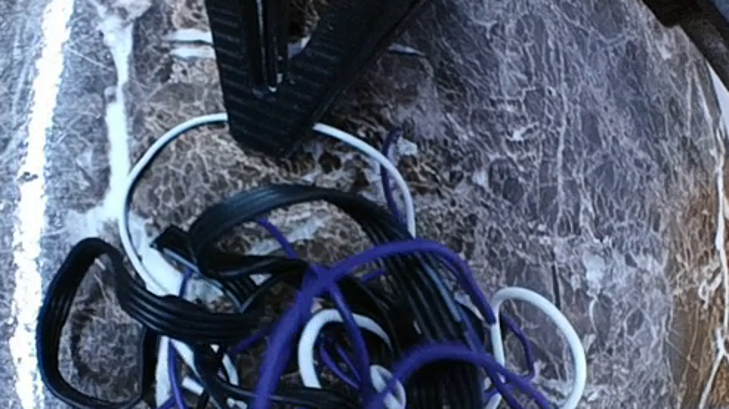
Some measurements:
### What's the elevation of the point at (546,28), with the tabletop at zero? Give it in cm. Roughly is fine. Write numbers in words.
zero centimetres

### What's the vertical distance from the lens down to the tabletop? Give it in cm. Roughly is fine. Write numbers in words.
thirteen centimetres

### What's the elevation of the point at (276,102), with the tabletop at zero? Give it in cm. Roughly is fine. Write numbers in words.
two centimetres

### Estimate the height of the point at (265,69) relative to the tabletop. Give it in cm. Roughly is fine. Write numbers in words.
two centimetres

